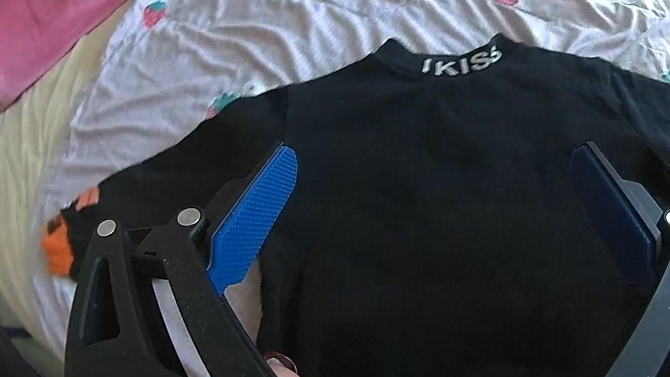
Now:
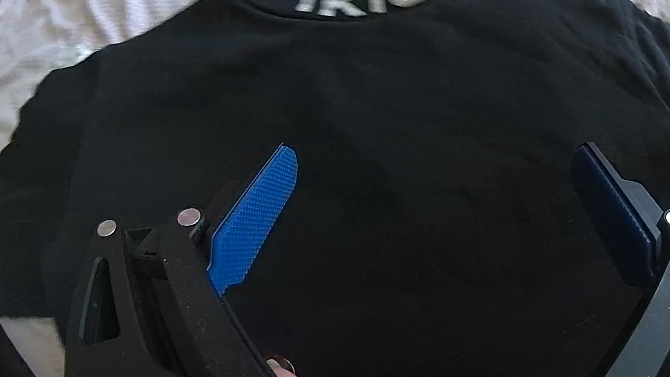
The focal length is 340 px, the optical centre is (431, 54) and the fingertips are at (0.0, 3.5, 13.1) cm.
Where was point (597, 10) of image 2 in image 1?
[586, 68]
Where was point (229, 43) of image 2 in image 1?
[383, 88]
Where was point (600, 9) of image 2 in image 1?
[588, 68]
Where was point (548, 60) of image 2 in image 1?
[555, 98]
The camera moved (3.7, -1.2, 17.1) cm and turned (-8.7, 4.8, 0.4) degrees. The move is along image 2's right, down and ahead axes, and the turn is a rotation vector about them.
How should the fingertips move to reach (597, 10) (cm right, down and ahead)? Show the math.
Same point in image 1: (586, 68)
Lens distortion: too large to triangulate
Depth by eye ≈ 20.9 cm
Right of the camera ≈ 11.3 cm
Down from the camera ≈ -3.0 cm
From the fingertips = (right, down, depth) - fingertips = (11.3, -3.0, 20.9) - (0.0, 3.5, 13.1) = (11.3, -6.5, 7.8) cm
Between the fingers? no
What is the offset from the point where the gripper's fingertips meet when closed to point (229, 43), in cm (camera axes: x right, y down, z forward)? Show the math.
Same point in image 1: (383, 88)
Lens distortion: too large to triangulate
Depth by eye ≈ 16.3 cm
Right of the camera ≈ -11.1 cm
Down from the camera ≈ -0.6 cm
From the fingertips = (right, down, depth) - fingertips = (-11.1, -0.6, 16.3) - (0.0, 3.5, 13.1) = (-11.1, -4.1, 3.2) cm
Between the fingers? no
